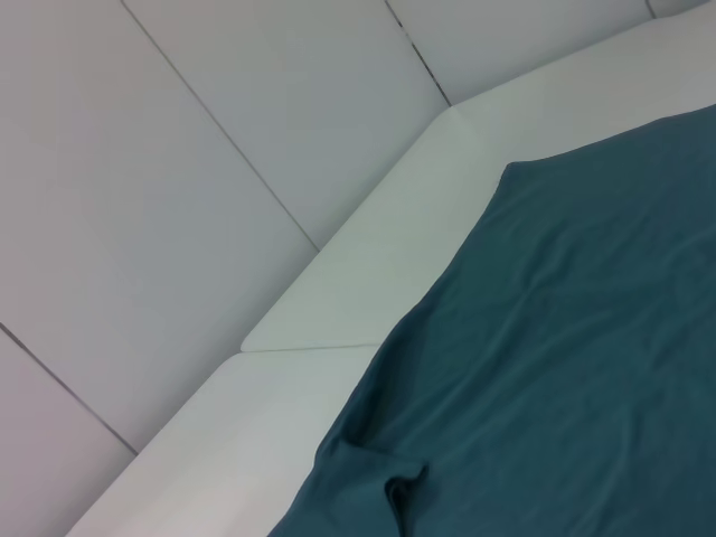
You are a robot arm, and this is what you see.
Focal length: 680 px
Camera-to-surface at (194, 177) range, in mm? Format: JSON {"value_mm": 936}
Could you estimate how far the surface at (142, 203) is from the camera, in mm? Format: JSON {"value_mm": 893}
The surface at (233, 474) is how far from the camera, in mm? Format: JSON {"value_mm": 643}
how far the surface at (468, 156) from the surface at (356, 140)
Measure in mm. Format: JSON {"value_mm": 234}
